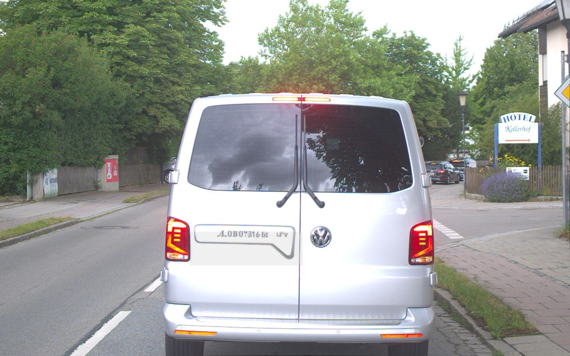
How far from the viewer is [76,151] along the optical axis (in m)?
37.1

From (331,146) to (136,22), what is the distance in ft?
133

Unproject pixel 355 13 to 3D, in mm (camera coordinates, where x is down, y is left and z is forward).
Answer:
(-12466, -5661, 79375)

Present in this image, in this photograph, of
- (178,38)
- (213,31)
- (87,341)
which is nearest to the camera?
(87,341)

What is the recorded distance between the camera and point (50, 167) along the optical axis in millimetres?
33497

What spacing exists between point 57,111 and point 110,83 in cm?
670

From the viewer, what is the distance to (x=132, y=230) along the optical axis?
2141cm

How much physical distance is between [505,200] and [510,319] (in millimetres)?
23617

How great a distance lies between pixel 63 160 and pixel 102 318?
25427 mm

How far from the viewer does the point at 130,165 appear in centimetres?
4713

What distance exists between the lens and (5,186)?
33531mm

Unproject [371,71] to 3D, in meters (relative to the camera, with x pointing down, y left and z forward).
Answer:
(-7.95, -6.80, 78.63)

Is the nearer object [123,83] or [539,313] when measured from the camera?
[539,313]

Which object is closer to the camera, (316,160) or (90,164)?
(316,160)

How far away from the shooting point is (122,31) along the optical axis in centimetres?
4581

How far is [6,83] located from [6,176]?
3214 millimetres

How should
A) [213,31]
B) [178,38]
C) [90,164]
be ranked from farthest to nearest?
1. [213,31]
2. [178,38]
3. [90,164]

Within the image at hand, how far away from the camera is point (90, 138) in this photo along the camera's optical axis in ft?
129

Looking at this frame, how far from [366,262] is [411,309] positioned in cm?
41

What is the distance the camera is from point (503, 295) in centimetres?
1074

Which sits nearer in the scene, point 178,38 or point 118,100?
point 118,100

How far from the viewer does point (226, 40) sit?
4767cm

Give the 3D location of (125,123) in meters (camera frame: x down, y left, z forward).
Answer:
(-2.22, 6.91, 44.60)
